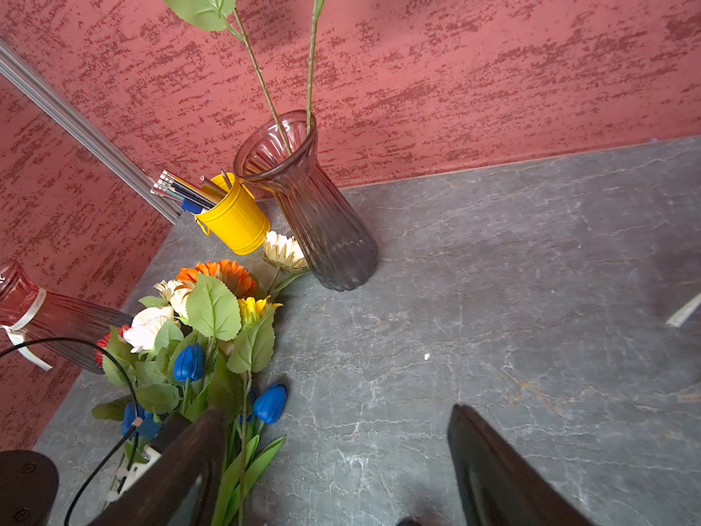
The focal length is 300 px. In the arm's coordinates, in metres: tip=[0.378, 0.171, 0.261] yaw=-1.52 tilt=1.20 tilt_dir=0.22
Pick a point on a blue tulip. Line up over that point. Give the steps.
Blue tulip: pixel (270, 404)
Going straight down, the gripper lands at: (447, 491)
Gap right in the picture ≈ -0.180 m
Gap up in the picture ≈ 0.080 m
Picture right, in the arm's axes = (cos(yaw), sin(yaw)) = (cos(-1.52), sin(-1.52)) = (0.051, -0.999)
Picture up, in the arm's axes = (-sin(yaw), cos(yaw)) = (0.999, 0.051)
Move = gap right · picture right + gap up · picture up = -0.180 · (0.051, -0.999) + 0.080 · (0.999, 0.051) = (0.071, 0.184) m
New position = tip + move = (0.378, 0.171) + (0.071, 0.184) = (0.449, 0.355) m
Distance to move = √(0.071² + 0.184²) = 0.197 m
Lined up before the move (within 0.02 m)? 0.197 ≥ 0.02, so no
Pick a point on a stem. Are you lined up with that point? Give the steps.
Stem: pixel (284, 139)
Going straight down, the gripper lands at: (447, 491)
Gap right in the picture ≈ -0.080 m
Gap up in the picture ≈ 0.285 m
Picture right, in the arm's axes = (cos(yaw), sin(yaw)) = (cos(-1.52), sin(-1.52)) = (0.051, -0.999)
Picture up, in the arm's axes = (-sin(yaw), cos(yaw)) = (0.999, 0.051)
Move = gap right · picture right + gap up · picture up = -0.080 · (0.051, -0.999) + 0.285 · (0.999, 0.051) = (0.281, 0.094) m
New position = tip + move = (0.378, 0.171) + (0.281, 0.094) = (0.659, 0.265) m
Distance to move = √(0.281² + 0.094²) = 0.296 m
Lined up (within 0.02 m)? 0.296 ≥ 0.02, so no
